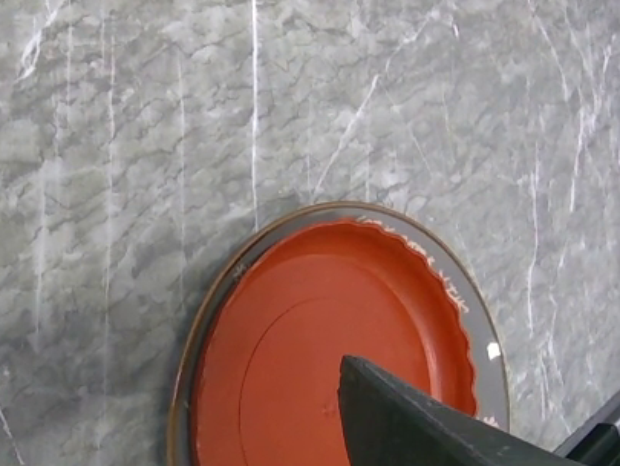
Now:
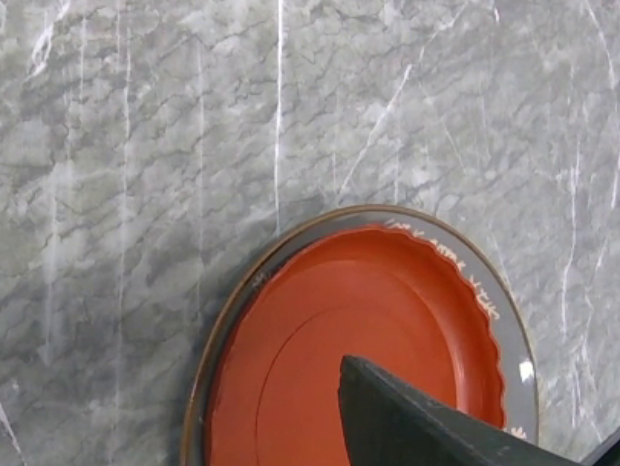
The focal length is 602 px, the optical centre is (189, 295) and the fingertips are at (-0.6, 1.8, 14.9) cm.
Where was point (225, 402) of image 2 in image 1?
[209, 389]
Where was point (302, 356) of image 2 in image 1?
[282, 345]
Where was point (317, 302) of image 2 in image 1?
[295, 294]
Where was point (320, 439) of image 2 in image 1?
[301, 426]
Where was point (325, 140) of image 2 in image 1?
[299, 143]
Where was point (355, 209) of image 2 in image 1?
[329, 205]
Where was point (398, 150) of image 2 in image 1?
[368, 154]
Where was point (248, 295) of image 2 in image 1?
[229, 285]
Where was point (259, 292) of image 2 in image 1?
[239, 282]
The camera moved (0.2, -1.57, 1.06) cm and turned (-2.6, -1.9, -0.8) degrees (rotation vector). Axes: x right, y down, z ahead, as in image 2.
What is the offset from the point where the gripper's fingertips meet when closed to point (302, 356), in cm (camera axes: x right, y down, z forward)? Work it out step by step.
Same point in image 1: (282, 345)
Lens distortion: small
Without the rotation = (282, 345) rotated by (2.6, 1.9, 0.8) degrees = (302, 319)
Shift in y = 319 - 356 = -37 px
Pixels from centre = 319 - 295 = 24 px
Depth = (focal length × move down - pixels from centre × move ahead) / shift = (602 × (-1.57) - 24 × 1.06) / (-37) = (-945.14 - 25.44) / (-37) = -970.58 / (-37) = 26.2 cm
Right of the camera = (x - centre x) × depth / focal length = (302 - 189) × 26.2 / 602 = 4.9 cm
Down from the camera = (y - centre y) × depth / focal length = (356 - 295) × 26.2 / 602 = 2.7 cm
From the fingertips = (right, down, depth) - fingertips = (4.9, 2.7, 26.2) - (-0.6, 1.8, 14.9) = (5.5, 0.9, 11.3) cm
Between the fingers? no
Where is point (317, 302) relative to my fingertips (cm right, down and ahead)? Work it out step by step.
Same point in image 1: (295, 294)
Lens distortion: small
Without the rotation = (295, 294) rotated by (2.6, 1.9, 0.8) degrees = (316, 268)
Shift in y = 268 - 302 = -34 px
Pixels from centre = 268 - 295 = -27 px
Depth = (focal length × move down - pixels from centre × move ahead) / shift = (602 × (-1.57) - (-27) × 1.06) / (-34) = (-945.14 - (-28.62)) / (-34) = -916.52 / (-34) = 27.0 cm
Right of the camera = (x - centre x) × depth / focal length = (317 - 189) × 27.0 / 602 = 5.7 cm
Down from the camera = (y - centre y) × depth / focal length = (302 - 295) × 27.0 / 602 = 0.3 cm
From the fingertips = (right, down, depth) - fingertips = (5.7, 0.3, 27.0) - (-0.6, 1.8, 14.9) = (6.3, -1.5, 12.1) cm
Between the fingers? no
